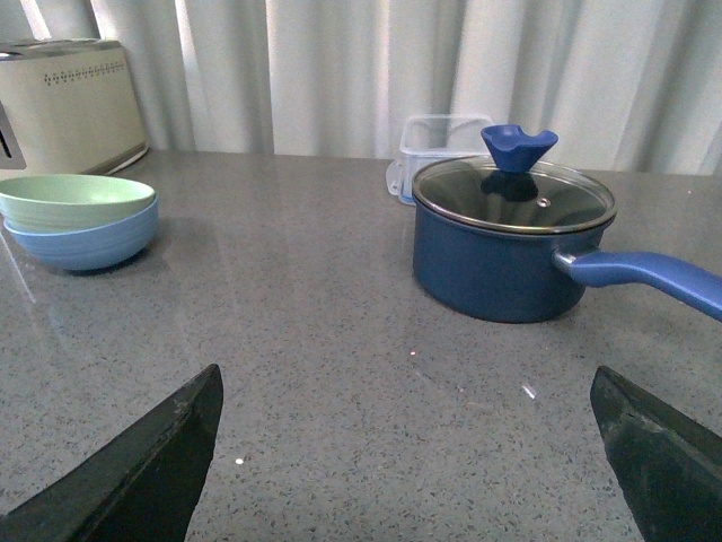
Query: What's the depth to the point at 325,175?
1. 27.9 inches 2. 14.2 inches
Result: 1
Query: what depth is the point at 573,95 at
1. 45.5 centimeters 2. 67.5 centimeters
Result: 2
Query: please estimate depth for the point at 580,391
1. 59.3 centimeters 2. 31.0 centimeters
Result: 2
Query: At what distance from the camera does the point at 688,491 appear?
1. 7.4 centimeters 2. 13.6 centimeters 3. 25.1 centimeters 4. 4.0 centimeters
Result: 1
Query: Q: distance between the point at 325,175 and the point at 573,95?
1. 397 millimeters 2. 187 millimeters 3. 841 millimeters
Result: 1
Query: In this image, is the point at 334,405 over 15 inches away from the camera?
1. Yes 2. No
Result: 2
